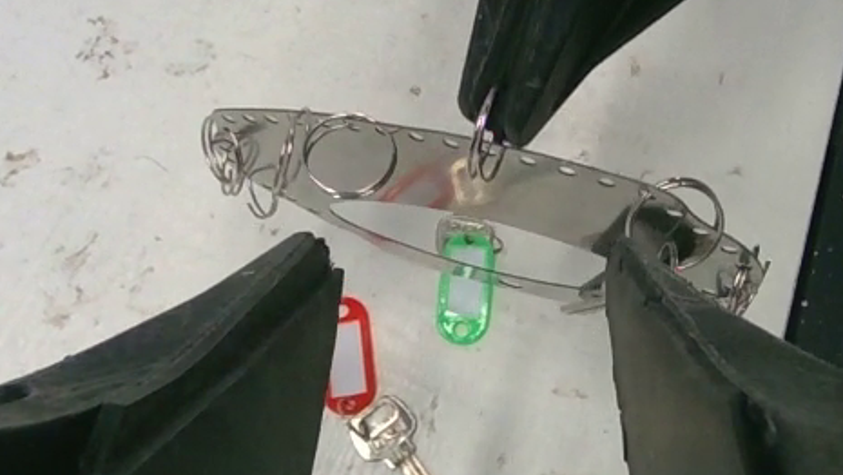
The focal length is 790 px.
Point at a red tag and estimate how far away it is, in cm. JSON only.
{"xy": [350, 390], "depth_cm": 32.0}
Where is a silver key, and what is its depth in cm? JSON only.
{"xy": [381, 430], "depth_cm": 31.3}
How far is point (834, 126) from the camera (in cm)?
38.1
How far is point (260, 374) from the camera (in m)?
0.101
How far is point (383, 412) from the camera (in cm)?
31.6
